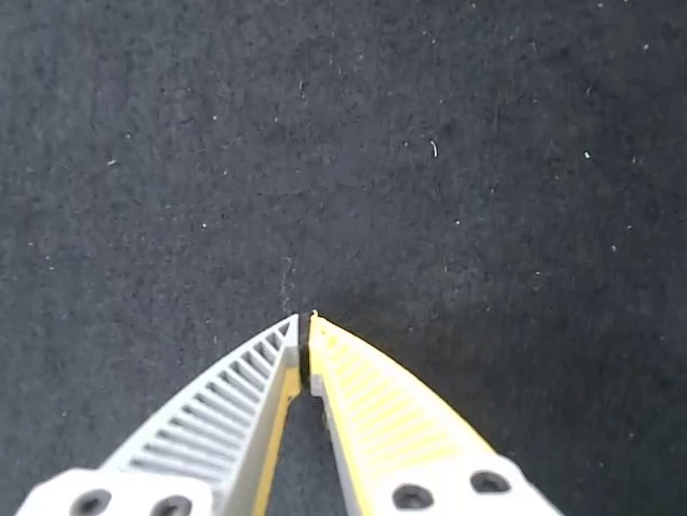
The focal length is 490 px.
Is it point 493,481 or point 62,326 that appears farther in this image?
point 62,326

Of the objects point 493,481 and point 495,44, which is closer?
point 493,481

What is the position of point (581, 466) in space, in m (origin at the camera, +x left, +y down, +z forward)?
(-0.067, 0.057, 0.131)

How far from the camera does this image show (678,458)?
0.427 feet

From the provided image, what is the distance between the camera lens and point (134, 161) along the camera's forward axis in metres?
0.14

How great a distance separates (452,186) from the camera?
0.14 m

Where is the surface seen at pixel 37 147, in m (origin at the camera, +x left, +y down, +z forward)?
(0.086, -0.030, 0.142)

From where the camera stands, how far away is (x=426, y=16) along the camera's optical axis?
143mm

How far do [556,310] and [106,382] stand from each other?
0.412ft

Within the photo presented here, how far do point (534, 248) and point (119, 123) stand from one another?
0.405 ft

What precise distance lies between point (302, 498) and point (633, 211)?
12.0 cm

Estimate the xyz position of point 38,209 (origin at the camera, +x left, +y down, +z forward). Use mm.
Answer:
(84, -12, 141)

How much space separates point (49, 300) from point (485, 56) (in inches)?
5.60

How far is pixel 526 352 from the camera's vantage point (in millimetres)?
133

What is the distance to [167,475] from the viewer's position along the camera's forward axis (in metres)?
0.08

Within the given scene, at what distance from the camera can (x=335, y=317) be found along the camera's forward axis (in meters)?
0.14

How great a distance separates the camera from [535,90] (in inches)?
5.53

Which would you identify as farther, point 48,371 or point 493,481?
point 48,371

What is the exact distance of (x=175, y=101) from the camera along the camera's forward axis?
0.14m

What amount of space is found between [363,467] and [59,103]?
0.432 feet
